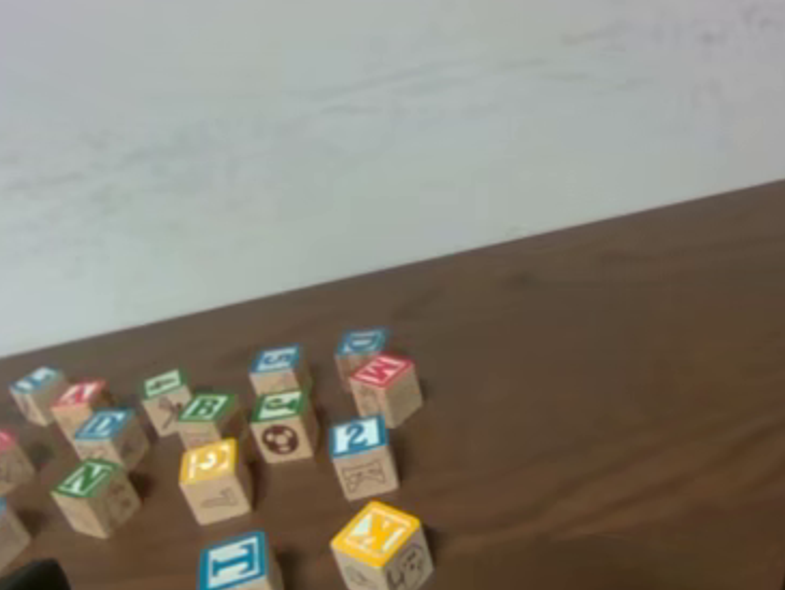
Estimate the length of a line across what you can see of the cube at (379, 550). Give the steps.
Real span ≈ 4.1 cm
Opposite edges: (350, 524), (419, 586)
Span in pixels = √((419 − 350)² + (586 − 524)²) = 93 px
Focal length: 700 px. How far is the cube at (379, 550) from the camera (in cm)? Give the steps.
Distance from the camera = focal length × real span ÷ span in pixels = 700 × 4.1 ÷ 93 = 30.9 cm
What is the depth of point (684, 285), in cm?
48.6
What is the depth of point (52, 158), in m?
0.554
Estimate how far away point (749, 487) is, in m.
0.318
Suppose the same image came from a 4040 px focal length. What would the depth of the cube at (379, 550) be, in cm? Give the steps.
Distance from the camera = focal length × real span ÷ span in pixels = 4040 × 4.1 ÷ 93 = 178.1 cm
